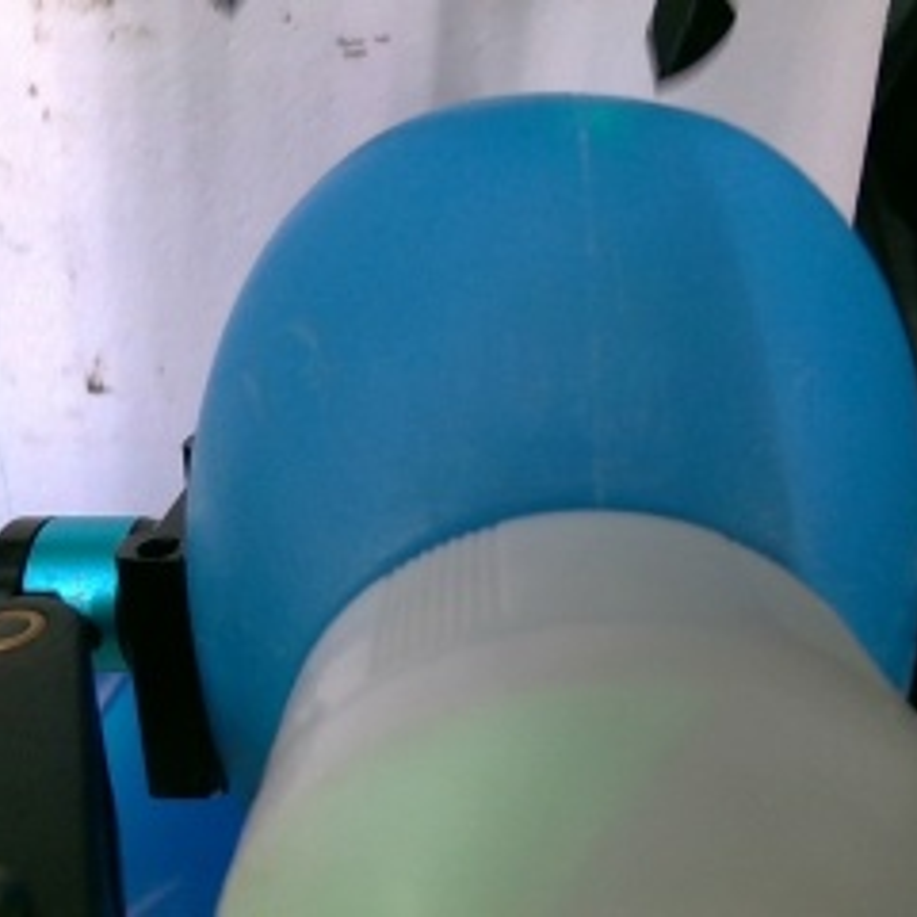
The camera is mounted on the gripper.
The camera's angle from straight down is 21 deg.
